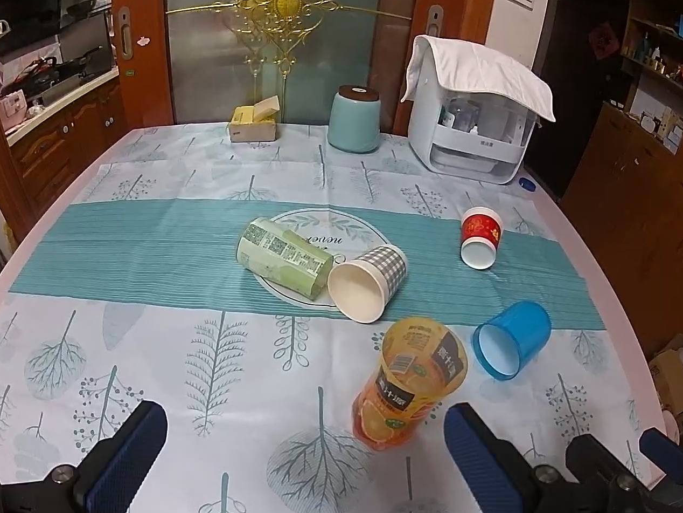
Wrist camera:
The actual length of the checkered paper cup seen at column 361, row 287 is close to 0.097 m.
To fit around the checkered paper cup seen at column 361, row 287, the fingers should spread 0.065 m.
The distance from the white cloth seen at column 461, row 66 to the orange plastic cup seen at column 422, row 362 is 0.574 m.
